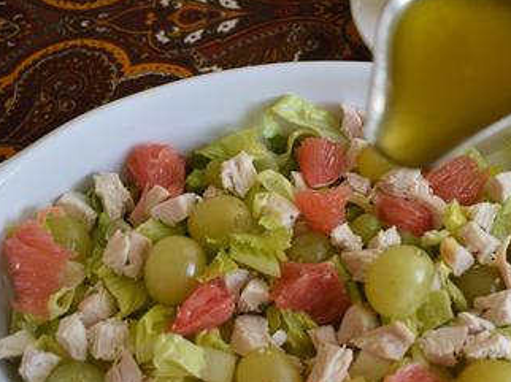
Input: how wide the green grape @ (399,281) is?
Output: Roughly 1.9cm.
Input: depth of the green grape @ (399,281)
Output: Depth: 40.6cm.
